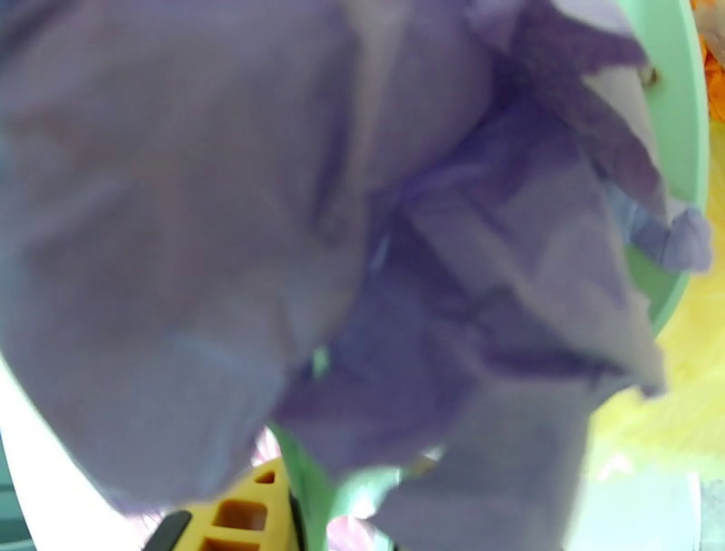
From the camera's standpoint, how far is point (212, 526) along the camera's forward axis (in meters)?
0.058

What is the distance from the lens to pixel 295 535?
65 millimetres

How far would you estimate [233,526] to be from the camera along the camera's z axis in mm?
68

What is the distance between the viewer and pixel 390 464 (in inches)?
2.80

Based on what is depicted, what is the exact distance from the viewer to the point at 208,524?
0.058 m

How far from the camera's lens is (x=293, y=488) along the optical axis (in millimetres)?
71

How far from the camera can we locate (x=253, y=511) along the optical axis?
0.230 ft

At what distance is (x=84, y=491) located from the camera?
1.102 feet
